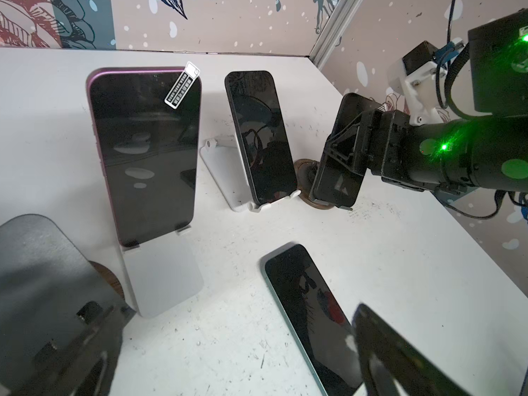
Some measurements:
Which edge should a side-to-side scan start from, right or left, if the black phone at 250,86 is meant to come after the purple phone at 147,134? left
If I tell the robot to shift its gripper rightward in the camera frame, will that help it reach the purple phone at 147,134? no
